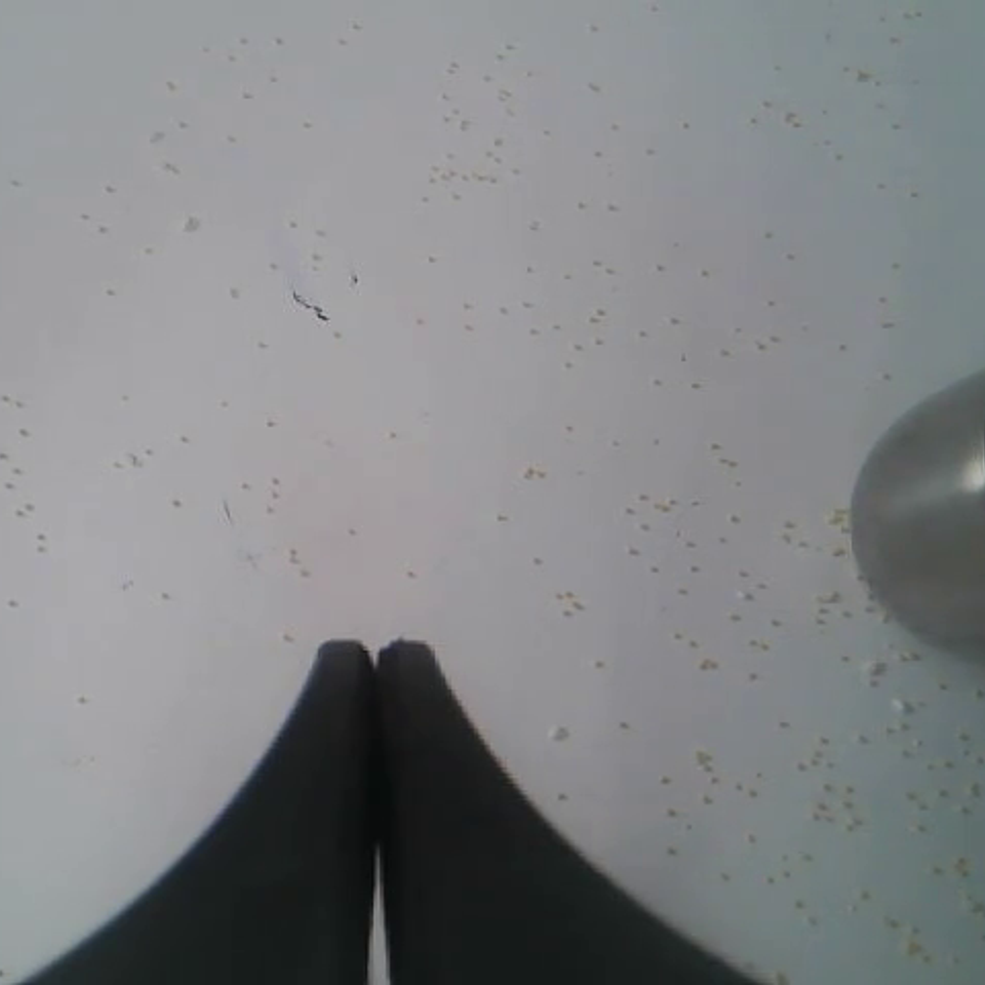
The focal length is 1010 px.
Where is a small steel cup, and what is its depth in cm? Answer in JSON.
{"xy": [934, 503], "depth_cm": 23.5}
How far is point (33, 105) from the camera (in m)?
0.341
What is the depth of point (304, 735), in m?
0.093
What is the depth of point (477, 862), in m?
0.073
